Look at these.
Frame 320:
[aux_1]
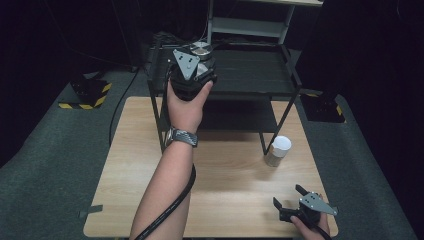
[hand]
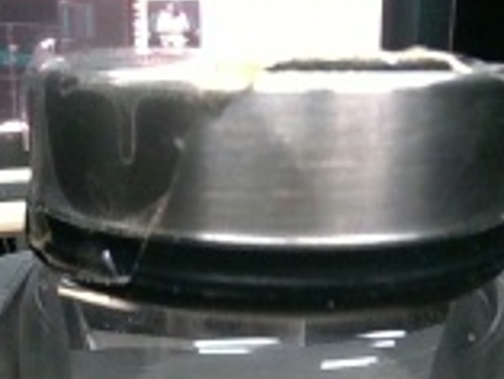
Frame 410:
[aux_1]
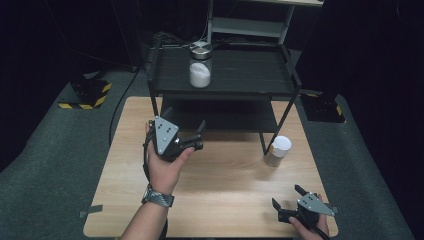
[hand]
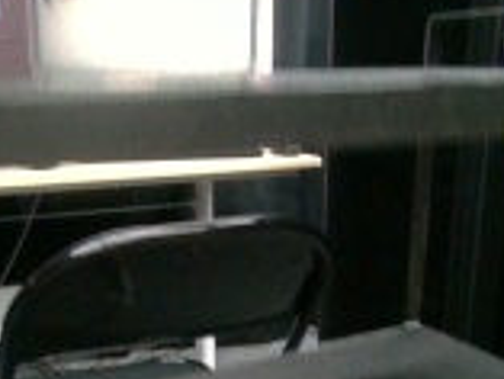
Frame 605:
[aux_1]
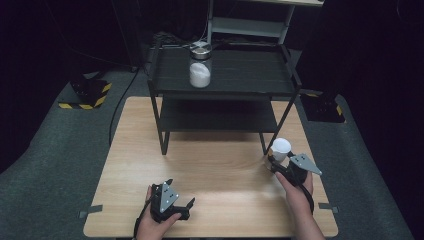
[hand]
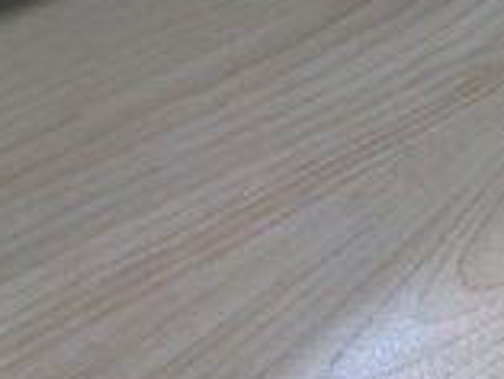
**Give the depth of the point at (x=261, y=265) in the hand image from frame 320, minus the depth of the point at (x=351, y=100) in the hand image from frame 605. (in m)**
-0.20 meters

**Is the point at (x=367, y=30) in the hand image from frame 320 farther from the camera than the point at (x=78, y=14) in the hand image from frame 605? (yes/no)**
yes

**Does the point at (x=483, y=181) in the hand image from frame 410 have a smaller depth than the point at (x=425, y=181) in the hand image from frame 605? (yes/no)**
no

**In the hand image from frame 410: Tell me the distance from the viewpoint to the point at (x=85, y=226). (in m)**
about 2.09 meters

